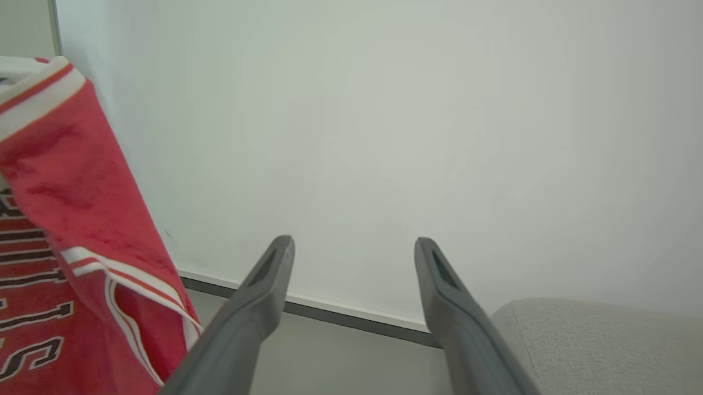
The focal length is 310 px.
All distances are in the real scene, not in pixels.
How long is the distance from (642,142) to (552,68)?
226 millimetres

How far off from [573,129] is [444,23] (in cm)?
32.4

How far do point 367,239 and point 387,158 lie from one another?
0.683 feet

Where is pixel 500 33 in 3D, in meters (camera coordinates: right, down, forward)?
(0.278, -0.309, 0.588)

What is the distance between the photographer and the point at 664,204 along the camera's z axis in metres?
0.571

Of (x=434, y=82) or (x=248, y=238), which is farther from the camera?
(x=248, y=238)

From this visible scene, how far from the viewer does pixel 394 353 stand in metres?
0.761

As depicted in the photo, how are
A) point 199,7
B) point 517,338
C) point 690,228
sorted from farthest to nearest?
point 199,7, point 690,228, point 517,338

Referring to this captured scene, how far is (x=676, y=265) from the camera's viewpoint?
1.932 ft

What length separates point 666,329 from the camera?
0.345 m

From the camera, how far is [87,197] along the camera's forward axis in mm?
182

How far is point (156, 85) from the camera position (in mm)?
807

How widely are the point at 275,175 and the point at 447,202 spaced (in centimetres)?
42.2

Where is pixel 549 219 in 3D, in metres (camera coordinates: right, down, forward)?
(0.422, 0.045, 0.639)

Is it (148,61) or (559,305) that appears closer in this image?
(559,305)

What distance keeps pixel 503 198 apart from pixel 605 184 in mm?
197

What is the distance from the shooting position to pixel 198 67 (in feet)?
2.513

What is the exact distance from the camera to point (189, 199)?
34.27 inches

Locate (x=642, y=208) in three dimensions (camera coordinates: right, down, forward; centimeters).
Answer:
(58.8, 2.0, 58.5)

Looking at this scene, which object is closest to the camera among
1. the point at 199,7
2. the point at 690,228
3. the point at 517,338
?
the point at 517,338

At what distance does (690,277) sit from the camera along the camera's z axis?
0.586m

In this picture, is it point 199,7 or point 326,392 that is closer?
point 326,392

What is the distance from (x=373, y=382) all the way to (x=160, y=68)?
926 mm
